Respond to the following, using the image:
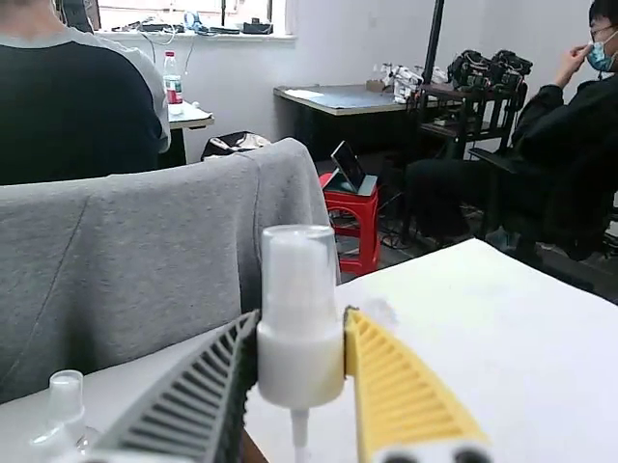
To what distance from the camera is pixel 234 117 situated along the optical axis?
203.4 cm

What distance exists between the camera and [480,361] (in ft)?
1.461

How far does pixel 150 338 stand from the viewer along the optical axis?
1.564 feet

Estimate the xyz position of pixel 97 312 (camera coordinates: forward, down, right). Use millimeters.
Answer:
(453, 88, -209)

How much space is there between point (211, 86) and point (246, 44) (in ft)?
0.795

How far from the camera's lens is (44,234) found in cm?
42.0

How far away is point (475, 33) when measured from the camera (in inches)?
88.86

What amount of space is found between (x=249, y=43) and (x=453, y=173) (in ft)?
3.578

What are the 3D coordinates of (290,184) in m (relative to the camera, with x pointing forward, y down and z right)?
(0.542, -0.052, -0.012)

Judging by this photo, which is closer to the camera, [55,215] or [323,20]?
[55,215]

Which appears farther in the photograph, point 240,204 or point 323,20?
point 323,20

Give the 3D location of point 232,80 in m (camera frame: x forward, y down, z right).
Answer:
(1.977, -0.659, -0.306)

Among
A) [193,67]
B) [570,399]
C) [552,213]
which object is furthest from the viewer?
[193,67]

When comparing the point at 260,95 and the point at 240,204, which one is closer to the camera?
the point at 240,204

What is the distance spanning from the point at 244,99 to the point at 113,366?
5.704 ft

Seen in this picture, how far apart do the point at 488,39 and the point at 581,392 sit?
223.7cm

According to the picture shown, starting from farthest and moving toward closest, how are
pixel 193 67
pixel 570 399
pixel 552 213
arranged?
pixel 193 67
pixel 552 213
pixel 570 399

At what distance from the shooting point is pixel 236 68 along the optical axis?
1966 millimetres

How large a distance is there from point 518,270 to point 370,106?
1.255m

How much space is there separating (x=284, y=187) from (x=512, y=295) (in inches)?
12.13

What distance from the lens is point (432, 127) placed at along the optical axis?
1.685 m

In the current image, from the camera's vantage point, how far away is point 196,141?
1.983m

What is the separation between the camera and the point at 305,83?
215.6 cm
